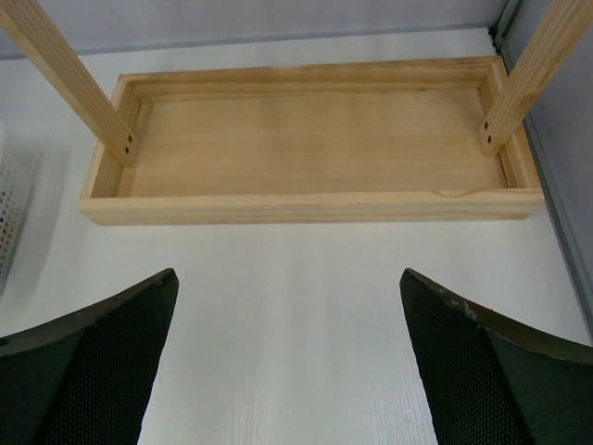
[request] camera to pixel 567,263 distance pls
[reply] I'd estimate 45.1 centimetres.
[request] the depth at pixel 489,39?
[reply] It's about 60.2 centimetres away.
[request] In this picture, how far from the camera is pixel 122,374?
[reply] That's 10.1 centimetres.
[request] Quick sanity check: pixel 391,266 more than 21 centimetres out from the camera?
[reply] yep
